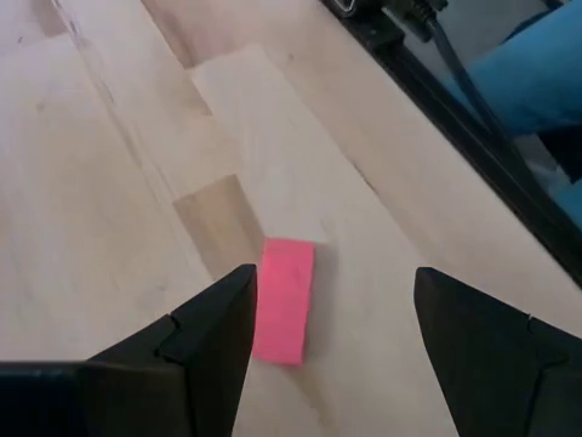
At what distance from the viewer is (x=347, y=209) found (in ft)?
0.590

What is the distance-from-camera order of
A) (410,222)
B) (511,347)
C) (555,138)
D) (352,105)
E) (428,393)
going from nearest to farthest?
1. (511,347)
2. (428,393)
3. (410,222)
4. (352,105)
5. (555,138)

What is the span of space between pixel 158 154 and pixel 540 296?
7.26 inches

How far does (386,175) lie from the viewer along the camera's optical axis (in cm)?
18.8

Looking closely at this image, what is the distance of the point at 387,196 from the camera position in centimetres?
18.3

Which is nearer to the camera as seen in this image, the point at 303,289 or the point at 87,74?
the point at 303,289

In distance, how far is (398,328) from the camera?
0.514ft

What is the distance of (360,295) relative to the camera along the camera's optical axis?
0.533 feet

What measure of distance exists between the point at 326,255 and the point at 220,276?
4.6 cm

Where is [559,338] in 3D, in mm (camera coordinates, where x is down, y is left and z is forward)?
(20, -45, 64)

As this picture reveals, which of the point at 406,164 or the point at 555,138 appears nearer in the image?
the point at 406,164

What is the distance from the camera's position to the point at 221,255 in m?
0.169

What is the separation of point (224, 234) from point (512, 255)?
12.8 centimetres

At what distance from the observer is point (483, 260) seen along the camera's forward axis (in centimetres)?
17.0

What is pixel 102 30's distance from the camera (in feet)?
0.742

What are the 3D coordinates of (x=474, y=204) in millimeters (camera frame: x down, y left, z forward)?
(-7, -87, 182)

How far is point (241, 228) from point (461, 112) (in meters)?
0.131
